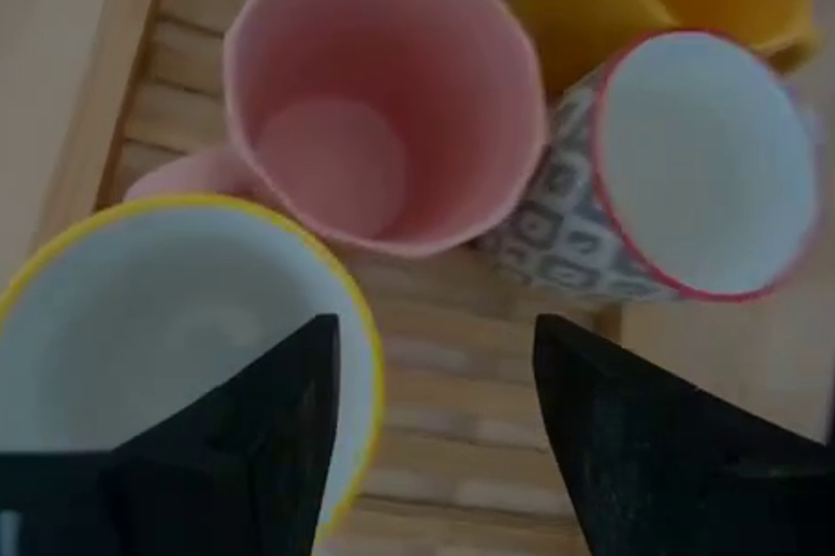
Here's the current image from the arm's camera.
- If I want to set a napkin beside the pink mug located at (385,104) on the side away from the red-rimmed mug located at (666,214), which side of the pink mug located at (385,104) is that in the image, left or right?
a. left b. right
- a
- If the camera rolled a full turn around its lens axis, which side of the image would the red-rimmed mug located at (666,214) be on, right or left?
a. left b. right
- b
